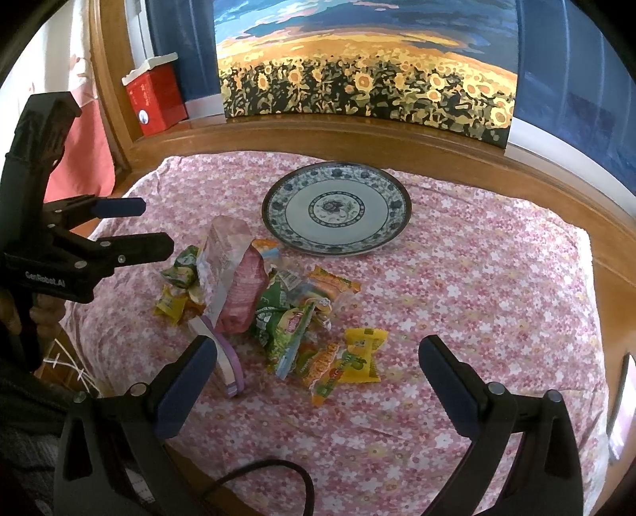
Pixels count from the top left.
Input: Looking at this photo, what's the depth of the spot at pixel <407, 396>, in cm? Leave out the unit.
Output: 14.9
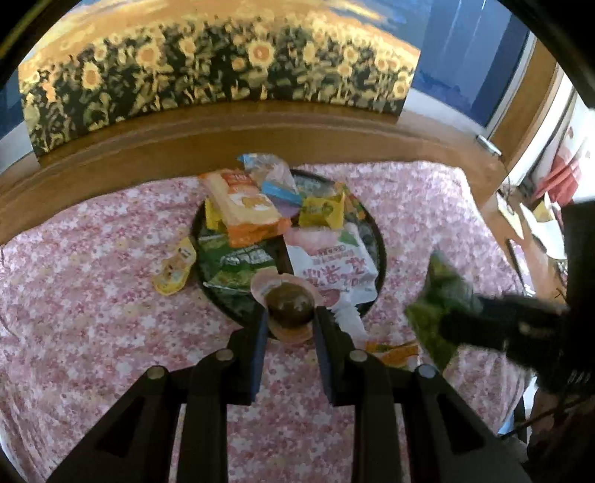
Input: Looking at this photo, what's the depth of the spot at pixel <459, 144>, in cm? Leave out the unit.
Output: 31.7
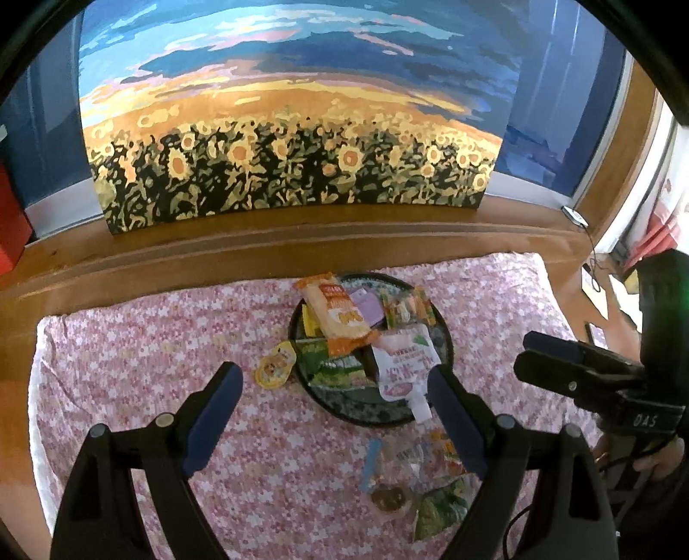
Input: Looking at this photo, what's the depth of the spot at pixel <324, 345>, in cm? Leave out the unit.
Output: 23.1
